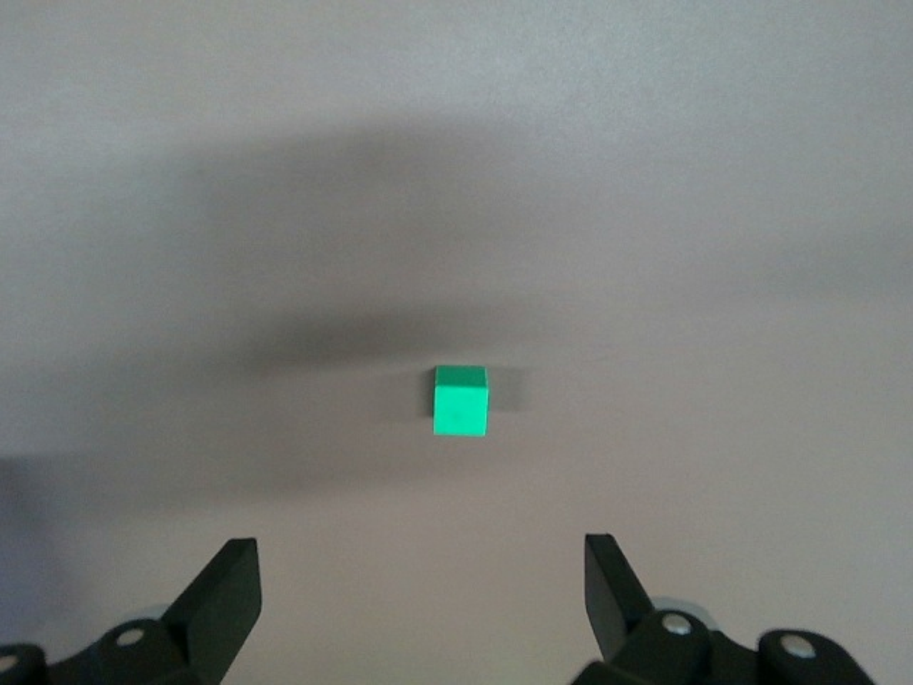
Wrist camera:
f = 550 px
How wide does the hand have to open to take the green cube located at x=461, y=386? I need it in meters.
0.036 m

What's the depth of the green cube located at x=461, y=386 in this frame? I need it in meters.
0.367 m

